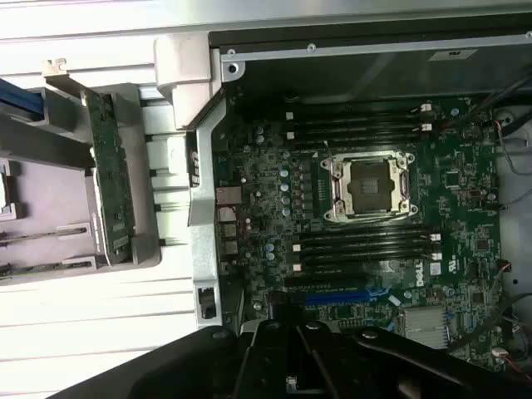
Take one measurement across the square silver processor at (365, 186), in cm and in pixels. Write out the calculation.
True size ≈ 8.4 cm
Endpoints: (331, 189), (408, 184)
Size in the image = √((408 - 331)² + (189 - 184)²) = 77 px
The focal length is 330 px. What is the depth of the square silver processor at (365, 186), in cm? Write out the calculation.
Depth = focal length × true size / size in the image = 330 × 8.4 / 77 = 36.0 cm
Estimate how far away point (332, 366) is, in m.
0.083
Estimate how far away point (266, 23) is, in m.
0.365
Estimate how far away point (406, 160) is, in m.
0.355
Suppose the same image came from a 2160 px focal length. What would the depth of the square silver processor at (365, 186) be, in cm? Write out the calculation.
Depth = focal length × true size / size in the image = 2160 × 8.4 / 77 = 235.6 cm
